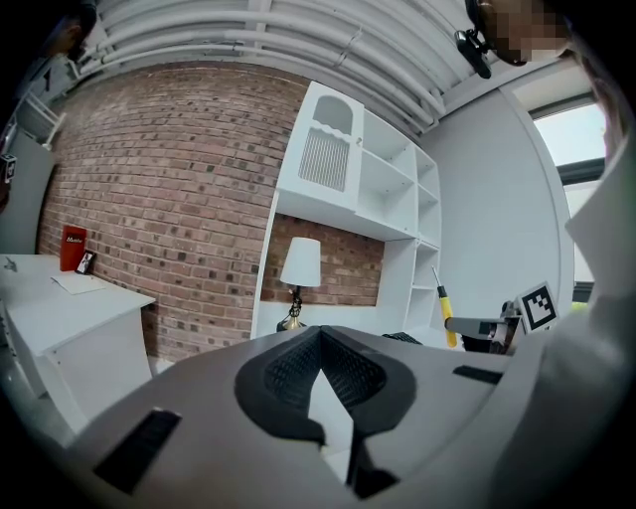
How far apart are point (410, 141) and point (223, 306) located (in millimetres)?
1434

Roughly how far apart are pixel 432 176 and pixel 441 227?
0.45 m

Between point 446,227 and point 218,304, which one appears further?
point 446,227

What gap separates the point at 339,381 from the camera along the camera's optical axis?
8.1 centimetres

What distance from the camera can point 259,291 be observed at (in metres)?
0.44

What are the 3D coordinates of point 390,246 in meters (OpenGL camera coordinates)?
(0.443, 0.049, -0.859)

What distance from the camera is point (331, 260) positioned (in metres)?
0.86

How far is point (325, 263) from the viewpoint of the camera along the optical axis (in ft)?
2.76

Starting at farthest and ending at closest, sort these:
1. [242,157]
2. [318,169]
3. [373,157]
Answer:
[242,157], [373,157], [318,169]

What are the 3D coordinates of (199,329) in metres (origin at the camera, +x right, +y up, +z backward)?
(-0.600, -0.385, -0.599)

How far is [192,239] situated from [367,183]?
99.0 centimetres

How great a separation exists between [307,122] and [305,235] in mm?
524

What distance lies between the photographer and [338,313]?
78.0 centimetres

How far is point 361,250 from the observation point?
0.93 m

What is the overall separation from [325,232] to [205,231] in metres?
0.63

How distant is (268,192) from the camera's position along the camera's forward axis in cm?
73.2

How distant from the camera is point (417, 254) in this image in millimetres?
924

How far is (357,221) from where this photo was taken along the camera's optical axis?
0.63m

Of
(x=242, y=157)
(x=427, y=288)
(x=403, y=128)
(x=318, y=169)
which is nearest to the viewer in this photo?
(x=318, y=169)

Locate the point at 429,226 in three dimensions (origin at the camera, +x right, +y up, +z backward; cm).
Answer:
(75.0, 18.7, -85.6)

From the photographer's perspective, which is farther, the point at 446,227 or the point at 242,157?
the point at 446,227

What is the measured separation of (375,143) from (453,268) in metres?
1.08

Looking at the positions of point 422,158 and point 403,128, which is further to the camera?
point 403,128
